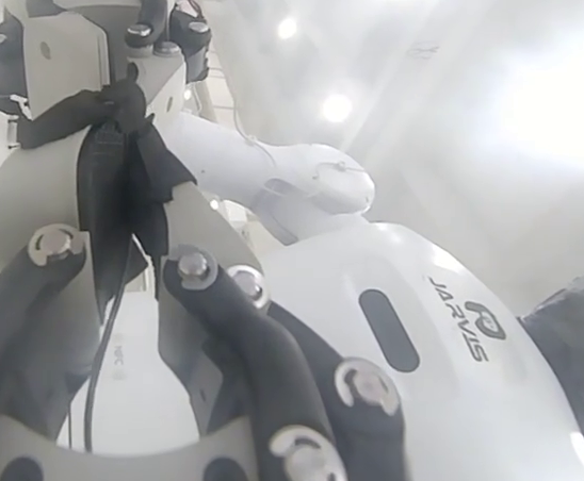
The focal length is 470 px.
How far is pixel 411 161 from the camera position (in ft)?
16.05

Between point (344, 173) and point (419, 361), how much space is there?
0.783 ft

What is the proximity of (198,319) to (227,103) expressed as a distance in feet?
19.92

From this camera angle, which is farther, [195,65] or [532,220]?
[532,220]

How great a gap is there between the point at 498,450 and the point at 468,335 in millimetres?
76

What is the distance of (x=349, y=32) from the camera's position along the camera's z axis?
513.6 centimetres

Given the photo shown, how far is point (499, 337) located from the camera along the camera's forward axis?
47.6 centimetres

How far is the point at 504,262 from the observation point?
447.8 centimetres

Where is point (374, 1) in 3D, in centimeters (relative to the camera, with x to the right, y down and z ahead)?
(79.4, -241.3, 489.9)

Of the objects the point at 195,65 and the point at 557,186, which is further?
the point at 557,186

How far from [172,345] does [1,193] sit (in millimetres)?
53

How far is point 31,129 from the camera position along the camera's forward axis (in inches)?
4.12

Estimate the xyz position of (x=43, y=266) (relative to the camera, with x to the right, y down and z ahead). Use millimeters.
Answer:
(-45, 5, 80)

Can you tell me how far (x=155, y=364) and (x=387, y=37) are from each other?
5.01 metres

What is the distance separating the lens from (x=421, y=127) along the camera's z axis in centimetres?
476.7

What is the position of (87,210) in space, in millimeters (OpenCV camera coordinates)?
(-45, -6, 98)

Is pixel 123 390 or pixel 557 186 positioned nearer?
pixel 123 390

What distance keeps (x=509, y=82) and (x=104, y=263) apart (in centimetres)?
460.8

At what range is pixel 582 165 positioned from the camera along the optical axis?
4022 millimetres

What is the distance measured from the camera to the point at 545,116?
4.11 metres

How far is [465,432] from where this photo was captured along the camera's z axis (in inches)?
16.96

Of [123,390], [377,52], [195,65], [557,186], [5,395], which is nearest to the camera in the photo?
[5,395]

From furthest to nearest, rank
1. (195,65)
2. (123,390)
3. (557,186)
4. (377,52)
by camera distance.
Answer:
(377,52) > (557,186) > (123,390) > (195,65)
